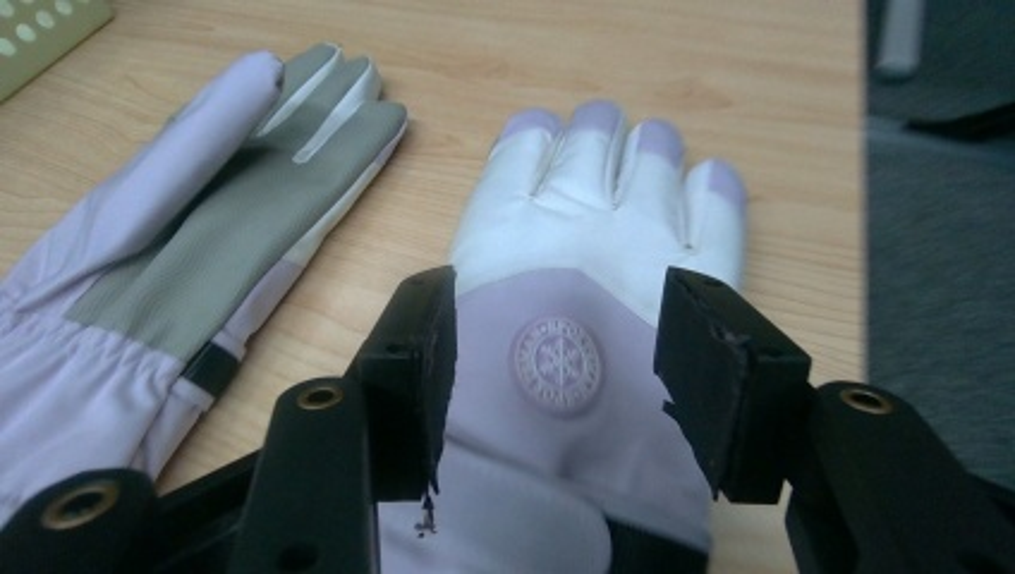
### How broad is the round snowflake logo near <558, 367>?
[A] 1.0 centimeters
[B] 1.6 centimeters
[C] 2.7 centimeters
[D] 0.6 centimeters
[C]

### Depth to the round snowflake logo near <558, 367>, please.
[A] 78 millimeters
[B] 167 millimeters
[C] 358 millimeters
[B]

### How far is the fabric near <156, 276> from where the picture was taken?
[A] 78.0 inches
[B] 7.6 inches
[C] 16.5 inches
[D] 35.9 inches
[B]

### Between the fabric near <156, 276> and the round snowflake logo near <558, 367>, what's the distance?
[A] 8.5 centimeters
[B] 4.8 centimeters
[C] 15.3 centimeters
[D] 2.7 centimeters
[C]

